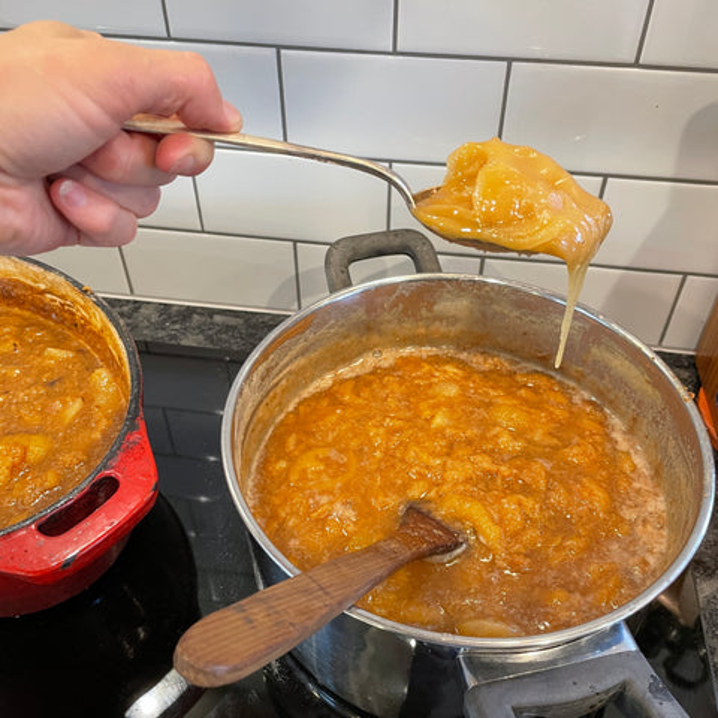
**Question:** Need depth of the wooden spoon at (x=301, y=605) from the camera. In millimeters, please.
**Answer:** The camera is 553mm from the wooden spoon at (x=301, y=605).

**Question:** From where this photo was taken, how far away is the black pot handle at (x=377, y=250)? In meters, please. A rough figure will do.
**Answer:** It's about 0.79m away.

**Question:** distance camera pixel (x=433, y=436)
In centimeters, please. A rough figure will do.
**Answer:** 80cm, roughly.

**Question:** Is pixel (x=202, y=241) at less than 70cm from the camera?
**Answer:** No

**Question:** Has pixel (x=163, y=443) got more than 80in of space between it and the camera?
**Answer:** No

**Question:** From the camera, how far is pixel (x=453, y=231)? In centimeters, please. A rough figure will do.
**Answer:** Somewhere near 71cm.

